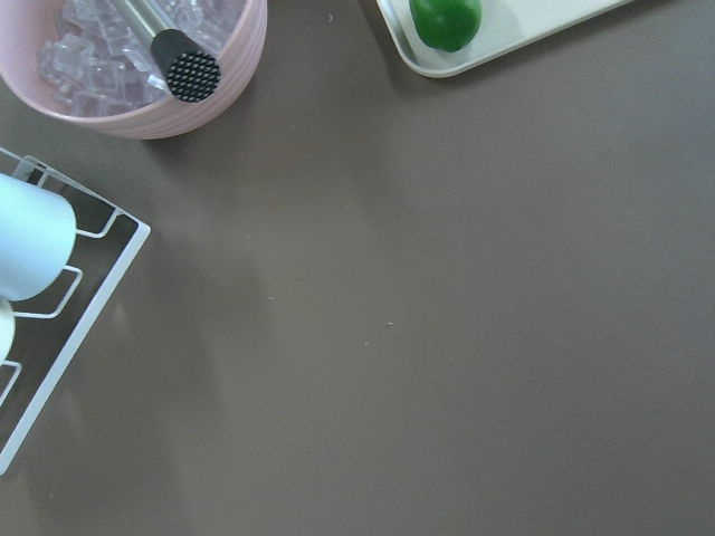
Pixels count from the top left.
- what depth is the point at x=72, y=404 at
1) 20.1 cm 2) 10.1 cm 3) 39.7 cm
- 3
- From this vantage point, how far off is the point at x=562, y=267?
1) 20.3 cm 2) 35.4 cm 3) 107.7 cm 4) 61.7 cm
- 2
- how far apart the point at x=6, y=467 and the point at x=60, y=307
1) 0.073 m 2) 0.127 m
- 2
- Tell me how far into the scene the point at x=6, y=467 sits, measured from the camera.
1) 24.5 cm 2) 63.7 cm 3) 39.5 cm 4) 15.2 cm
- 3
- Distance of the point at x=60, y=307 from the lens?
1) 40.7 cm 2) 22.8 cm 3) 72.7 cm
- 1
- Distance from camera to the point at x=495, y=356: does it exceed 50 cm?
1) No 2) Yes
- 1
